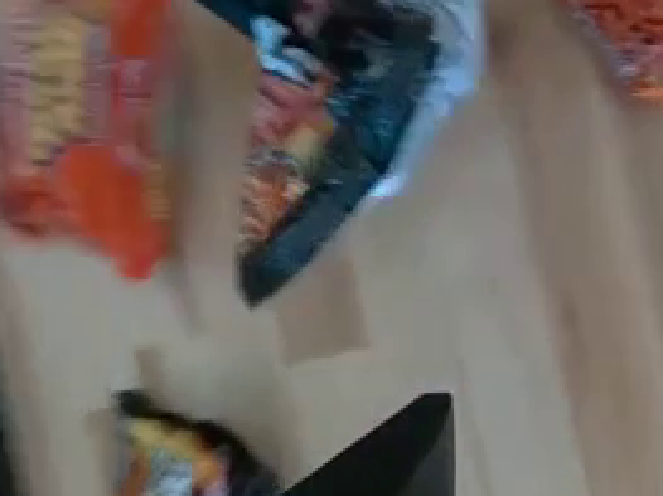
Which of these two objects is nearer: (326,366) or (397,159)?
(397,159)

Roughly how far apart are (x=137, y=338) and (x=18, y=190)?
0.090 metres

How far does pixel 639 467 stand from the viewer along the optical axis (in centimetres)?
31.6

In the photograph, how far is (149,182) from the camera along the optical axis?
396 millimetres

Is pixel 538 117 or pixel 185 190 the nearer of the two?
pixel 538 117

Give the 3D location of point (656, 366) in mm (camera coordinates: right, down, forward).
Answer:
(132, 48, 312)

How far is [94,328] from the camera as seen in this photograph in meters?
0.463

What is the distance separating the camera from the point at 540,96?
33.7 cm

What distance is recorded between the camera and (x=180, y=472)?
392 mm

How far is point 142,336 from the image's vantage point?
0.447 meters

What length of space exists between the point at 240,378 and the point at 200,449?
4.2 centimetres

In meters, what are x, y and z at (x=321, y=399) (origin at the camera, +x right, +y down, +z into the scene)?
(-0.003, 0.072, 0.394)

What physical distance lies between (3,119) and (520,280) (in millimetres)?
257

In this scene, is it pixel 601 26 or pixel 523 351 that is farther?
pixel 523 351

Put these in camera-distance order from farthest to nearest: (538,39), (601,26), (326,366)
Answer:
(326,366), (538,39), (601,26)

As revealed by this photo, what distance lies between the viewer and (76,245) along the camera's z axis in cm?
46.7

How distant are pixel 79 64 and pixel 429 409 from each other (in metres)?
0.333

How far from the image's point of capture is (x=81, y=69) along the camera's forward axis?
0.392 m

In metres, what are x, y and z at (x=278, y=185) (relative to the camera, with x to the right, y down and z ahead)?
(-0.016, -0.020, 0.280)

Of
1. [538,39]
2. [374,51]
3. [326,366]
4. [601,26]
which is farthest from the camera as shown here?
[326,366]

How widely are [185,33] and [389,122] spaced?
0.704ft

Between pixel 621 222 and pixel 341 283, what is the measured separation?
0.134m

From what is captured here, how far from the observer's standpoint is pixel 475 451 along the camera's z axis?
0.354 meters
